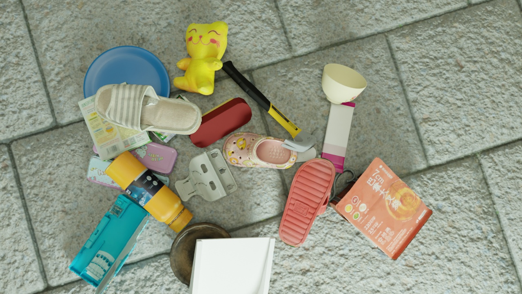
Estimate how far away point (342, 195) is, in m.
0.938
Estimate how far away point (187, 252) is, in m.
0.905
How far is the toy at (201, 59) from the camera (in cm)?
97.1
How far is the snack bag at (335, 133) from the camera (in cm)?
100.5
